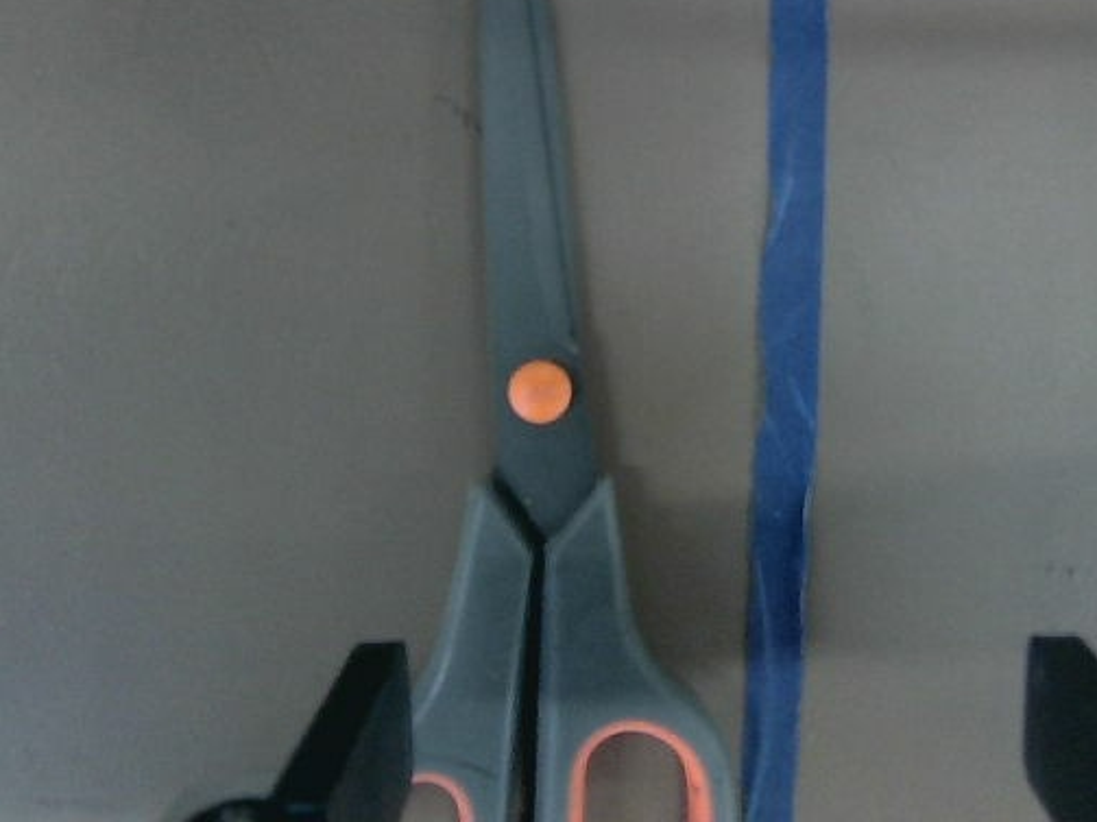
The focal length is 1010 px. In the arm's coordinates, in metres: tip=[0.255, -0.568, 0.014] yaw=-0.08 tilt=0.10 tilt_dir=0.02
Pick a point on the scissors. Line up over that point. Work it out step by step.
Scissors: pixel (541, 670)
Going straight down, the gripper lands at: (694, 623)
Offset right in the picture ≈ -0.027 m
Offset up in the picture ≈ -0.003 m
Picture right, in the arm's axes = (cos(yaw), sin(yaw)) = (cos(-0.08), sin(-0.08)) = (0.997, -0.080)
Picture up, in the arm's axes = (-sin(yaw), cos(yaw)) = (0.080, 0.997)
Move = offset right · picture right + offset up · picture up = -0.027 · (0.997, -0.080) + (-0.003) · (0.080, 0.997) = (-0.027, -0.001) m
New position = tip + move = (0.255, -0.568) + (-0.027, -0.001) = (0.228, -0.569) m
Length of the move = √((-0.027)² + (-0.001)²) = 0.027 m
Lined up before moving (within 0.02 m)? 0.027 ≥ 0.02, so no
